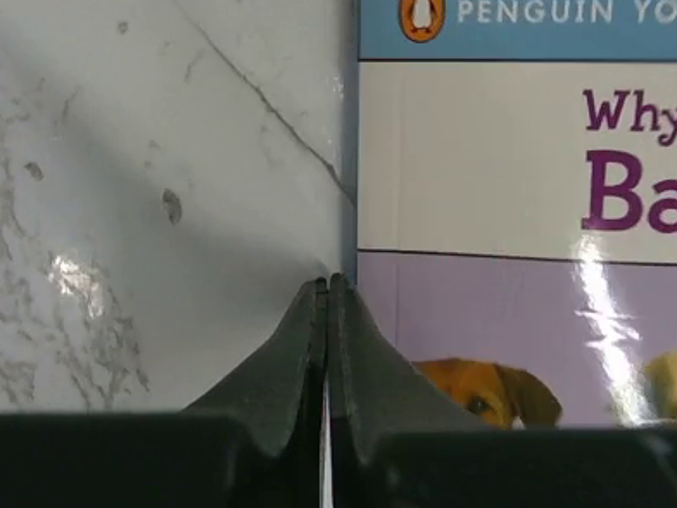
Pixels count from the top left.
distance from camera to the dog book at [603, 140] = 5.4 in
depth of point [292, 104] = 5.6 in
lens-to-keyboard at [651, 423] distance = no keyboard in view
